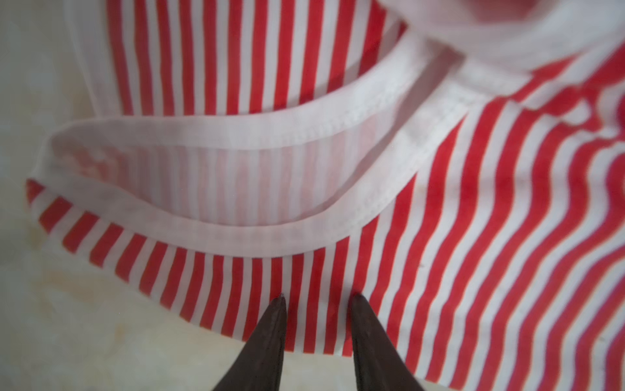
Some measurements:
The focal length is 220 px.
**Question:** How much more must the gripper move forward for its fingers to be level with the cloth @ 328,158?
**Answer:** around 0.7 inches

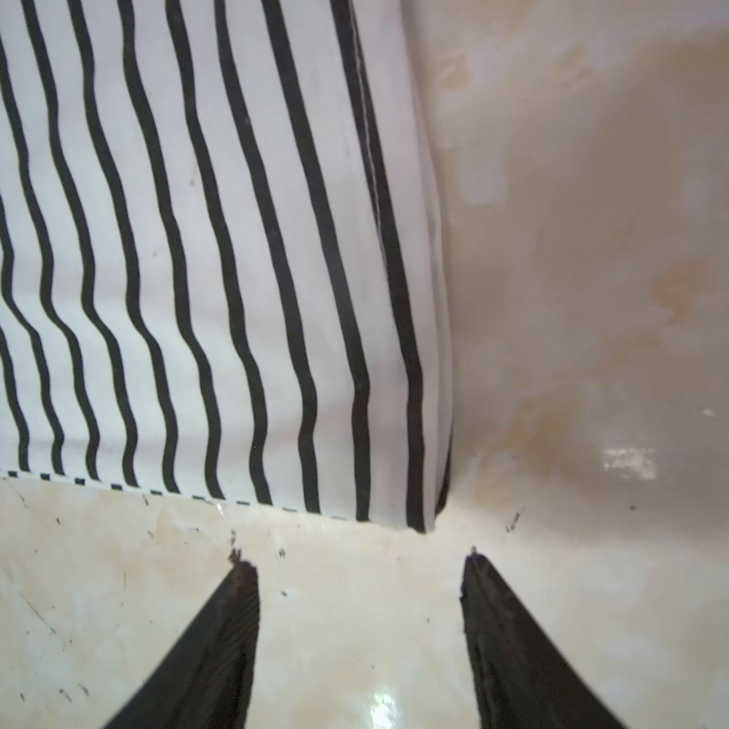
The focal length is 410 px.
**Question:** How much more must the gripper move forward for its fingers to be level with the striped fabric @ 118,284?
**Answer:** around 3.1 inches

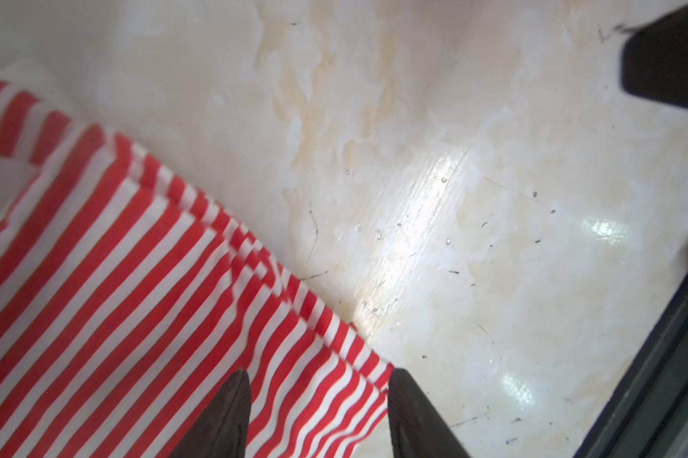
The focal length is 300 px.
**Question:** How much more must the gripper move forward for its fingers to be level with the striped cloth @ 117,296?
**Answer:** around 1.9 inches

